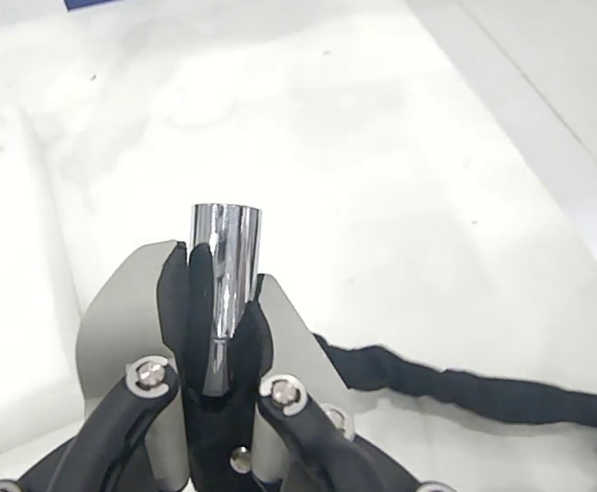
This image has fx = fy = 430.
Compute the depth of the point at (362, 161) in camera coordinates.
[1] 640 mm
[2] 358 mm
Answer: 2
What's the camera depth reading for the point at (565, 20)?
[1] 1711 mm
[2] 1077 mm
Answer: 1
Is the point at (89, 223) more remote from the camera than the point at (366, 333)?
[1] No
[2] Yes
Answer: 2
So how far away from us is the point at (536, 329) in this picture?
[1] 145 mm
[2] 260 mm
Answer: 2
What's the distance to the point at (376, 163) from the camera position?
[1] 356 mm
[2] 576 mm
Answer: 1
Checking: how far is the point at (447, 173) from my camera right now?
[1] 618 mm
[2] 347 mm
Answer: 2
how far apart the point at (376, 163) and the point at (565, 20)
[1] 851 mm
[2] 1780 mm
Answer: 2
